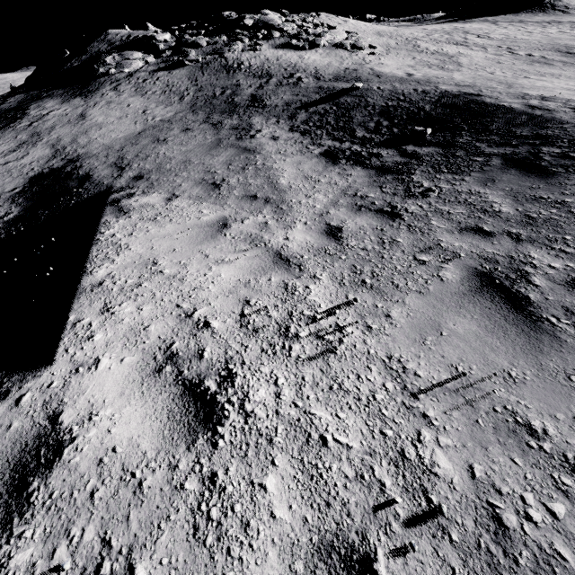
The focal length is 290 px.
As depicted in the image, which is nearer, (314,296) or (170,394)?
(170,394)

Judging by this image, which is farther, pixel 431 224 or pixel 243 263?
pixel 431 224

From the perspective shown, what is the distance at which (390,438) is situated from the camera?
1948 mm

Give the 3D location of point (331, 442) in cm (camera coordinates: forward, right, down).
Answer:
(192, 29, 103)

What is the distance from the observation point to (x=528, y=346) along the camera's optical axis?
244cm

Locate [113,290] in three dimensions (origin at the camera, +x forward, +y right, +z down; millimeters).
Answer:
(3334, -2016, 36)

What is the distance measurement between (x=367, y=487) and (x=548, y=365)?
5.85ft

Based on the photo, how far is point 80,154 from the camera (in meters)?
10.3

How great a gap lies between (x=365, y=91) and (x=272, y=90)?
432 centimetres

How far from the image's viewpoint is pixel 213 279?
3480 millimetres

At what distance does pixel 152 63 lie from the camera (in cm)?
1797

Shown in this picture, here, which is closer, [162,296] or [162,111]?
[162,296]

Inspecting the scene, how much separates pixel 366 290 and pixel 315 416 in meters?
1.68

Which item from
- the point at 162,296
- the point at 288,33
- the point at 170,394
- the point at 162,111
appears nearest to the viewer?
the point at 170,394

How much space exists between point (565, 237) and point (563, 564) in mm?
3637

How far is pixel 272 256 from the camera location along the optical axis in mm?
3990

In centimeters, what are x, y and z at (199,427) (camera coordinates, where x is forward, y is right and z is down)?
(198, -61, 96)

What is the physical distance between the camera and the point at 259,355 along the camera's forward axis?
2523mm

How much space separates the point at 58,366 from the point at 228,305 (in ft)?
4.96

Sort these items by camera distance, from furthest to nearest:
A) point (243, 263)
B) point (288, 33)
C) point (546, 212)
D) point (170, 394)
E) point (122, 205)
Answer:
point (288, 33), point (122, 205), point (546, 212), point (243, 263), point (170, 394)

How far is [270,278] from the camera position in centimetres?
354

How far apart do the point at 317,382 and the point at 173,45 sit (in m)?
24.9

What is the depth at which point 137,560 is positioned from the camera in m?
1.46
